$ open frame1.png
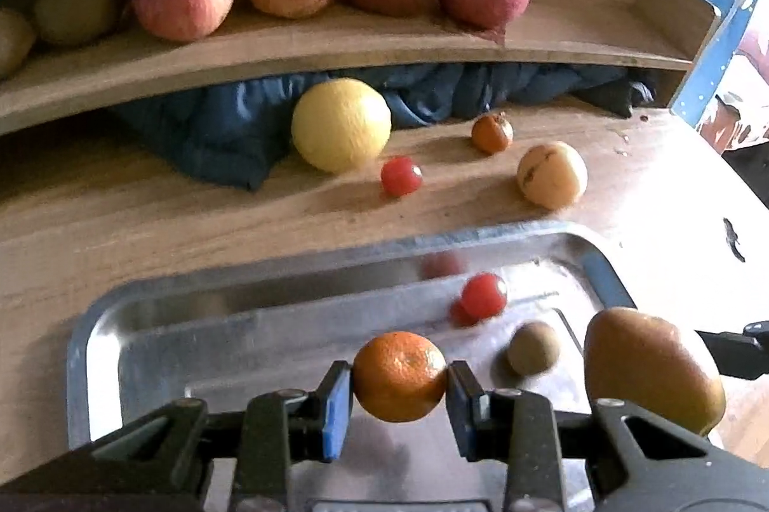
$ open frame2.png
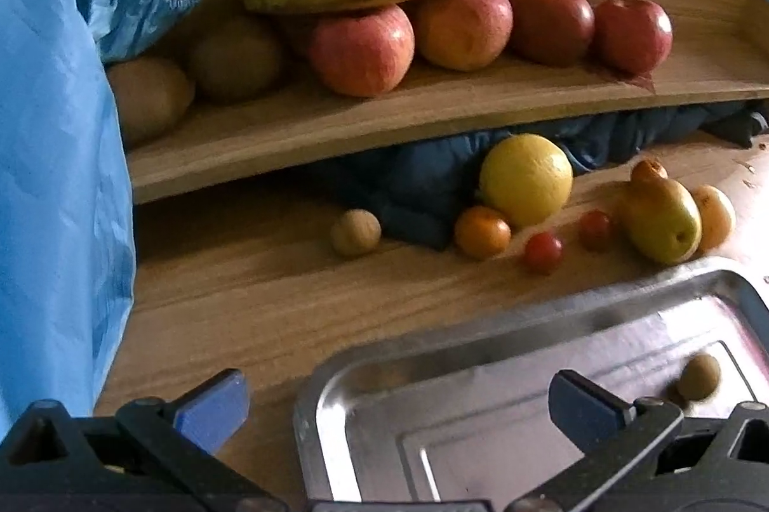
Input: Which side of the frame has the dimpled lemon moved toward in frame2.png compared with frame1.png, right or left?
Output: right
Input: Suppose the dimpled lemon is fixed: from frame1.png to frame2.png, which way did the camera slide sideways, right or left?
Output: left
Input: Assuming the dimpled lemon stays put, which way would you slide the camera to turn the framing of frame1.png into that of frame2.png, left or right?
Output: left
